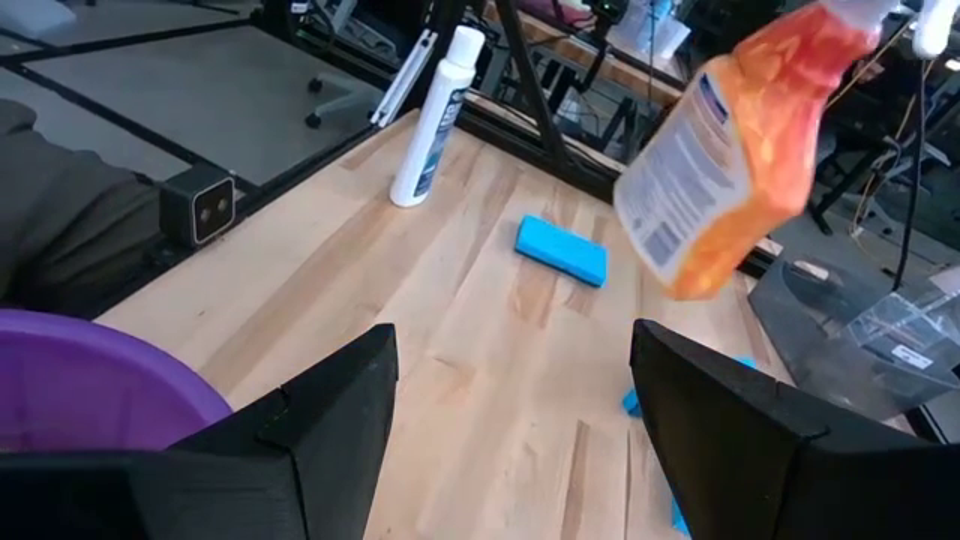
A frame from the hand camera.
[request] To get the purple bucket seen at <98, 392> more centred, should the arm rotate the camera a bit left?
1) no
2) yes
[reply] 2) yes
[request] If every pixel's y were replaced by height minus y, which side would the purple bucket seen at <98, 392> land on, right or left?
1) right
2) left
[reply] 2) left
